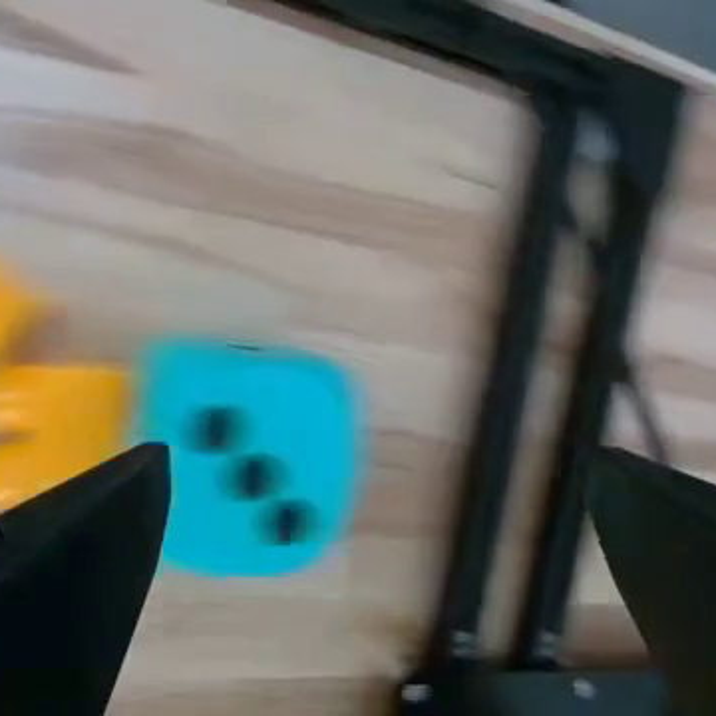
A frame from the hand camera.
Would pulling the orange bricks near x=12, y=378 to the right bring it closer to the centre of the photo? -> yes
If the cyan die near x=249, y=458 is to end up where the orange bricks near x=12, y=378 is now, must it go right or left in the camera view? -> left
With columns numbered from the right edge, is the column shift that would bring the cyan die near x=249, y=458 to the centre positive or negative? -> negative
